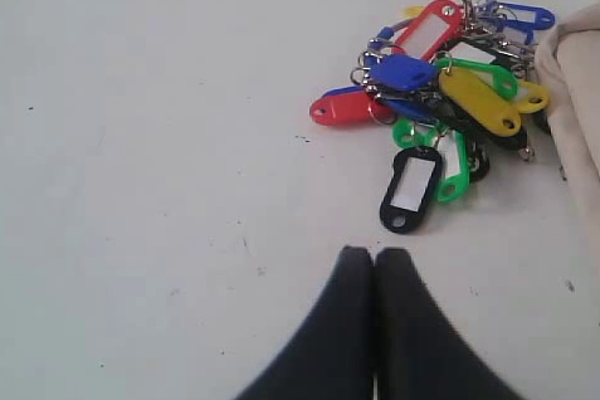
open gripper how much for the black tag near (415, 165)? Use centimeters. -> approx. 2.0 centimeters
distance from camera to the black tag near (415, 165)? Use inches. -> approx. 11.1 inches
